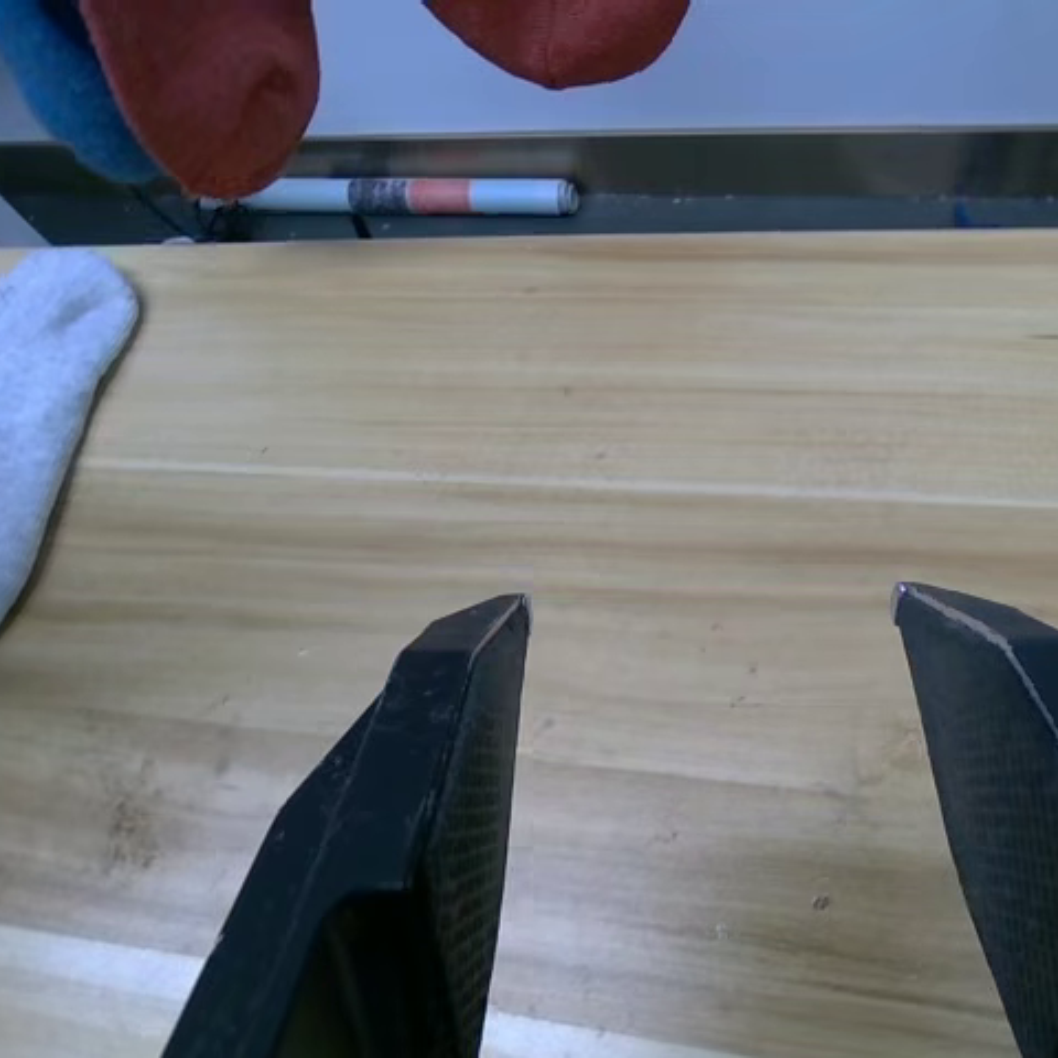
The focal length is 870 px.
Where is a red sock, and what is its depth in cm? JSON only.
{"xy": [214, 78], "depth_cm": 26.4}
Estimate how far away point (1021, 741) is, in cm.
7.1
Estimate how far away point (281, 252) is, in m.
0.347
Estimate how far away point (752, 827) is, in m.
0.217
